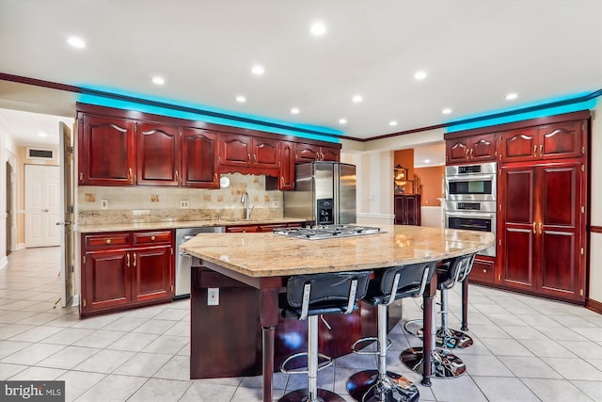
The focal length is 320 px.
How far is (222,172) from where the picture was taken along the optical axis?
4.41 metres

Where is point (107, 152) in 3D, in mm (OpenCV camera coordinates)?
(-2167, -548, 3568)

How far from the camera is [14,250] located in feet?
23.7

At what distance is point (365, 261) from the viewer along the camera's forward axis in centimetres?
163

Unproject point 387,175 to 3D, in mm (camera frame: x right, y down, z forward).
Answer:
(1716, -506, 6348)

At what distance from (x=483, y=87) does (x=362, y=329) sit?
278 centimetres

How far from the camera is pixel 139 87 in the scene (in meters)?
3.39

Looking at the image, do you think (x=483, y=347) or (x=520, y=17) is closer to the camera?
(x=520, y=17)

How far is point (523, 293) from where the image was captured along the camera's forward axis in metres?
4.12

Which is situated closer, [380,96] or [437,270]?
[437,270]

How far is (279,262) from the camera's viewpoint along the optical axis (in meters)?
1.61

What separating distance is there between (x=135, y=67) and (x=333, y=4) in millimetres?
1935

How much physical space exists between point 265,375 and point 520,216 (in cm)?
400

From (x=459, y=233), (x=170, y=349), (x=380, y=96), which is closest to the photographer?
(x=170, y=349)

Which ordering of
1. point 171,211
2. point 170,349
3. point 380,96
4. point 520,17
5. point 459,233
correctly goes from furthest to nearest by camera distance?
point 171,211, point 380,96, point 459,233, point 170,349, point 520,17

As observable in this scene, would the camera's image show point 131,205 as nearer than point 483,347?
No

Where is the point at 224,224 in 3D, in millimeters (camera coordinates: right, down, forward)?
(-976, 299, 4051)

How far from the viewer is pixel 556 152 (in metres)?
3.85

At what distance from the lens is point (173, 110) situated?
402 cm

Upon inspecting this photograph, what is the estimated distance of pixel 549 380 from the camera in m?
2.17

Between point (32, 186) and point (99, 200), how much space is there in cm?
553

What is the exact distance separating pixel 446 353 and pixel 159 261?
301cm

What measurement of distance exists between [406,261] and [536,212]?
3.32m
